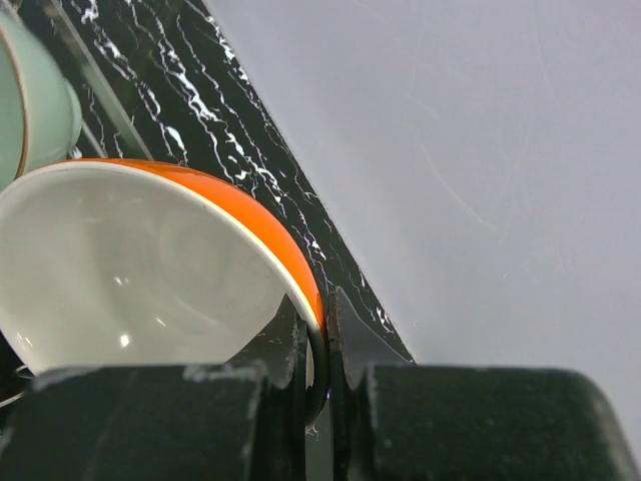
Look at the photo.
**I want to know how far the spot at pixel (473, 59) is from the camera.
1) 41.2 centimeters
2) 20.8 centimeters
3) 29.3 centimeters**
1)

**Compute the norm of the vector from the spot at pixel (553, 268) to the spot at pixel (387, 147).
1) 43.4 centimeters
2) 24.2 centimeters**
2)

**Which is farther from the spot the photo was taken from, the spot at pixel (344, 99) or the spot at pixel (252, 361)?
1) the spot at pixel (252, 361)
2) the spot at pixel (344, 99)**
2)

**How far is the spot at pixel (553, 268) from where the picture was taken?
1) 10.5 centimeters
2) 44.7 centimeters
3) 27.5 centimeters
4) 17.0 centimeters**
2)

